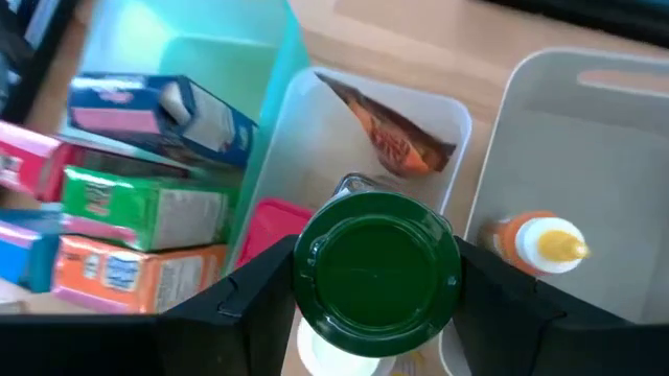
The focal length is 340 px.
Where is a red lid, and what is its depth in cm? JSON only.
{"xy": [278, 226], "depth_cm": 21.3}
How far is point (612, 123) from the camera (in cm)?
24.0
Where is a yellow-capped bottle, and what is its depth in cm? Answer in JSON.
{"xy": [538, 240], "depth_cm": 16.1}
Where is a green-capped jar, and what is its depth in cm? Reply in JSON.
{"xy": [377, 265], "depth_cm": 8.6}
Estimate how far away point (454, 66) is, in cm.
28.0
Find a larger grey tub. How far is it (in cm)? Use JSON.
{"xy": [585, 124], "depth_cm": 24.7}
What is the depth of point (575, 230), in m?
0.156
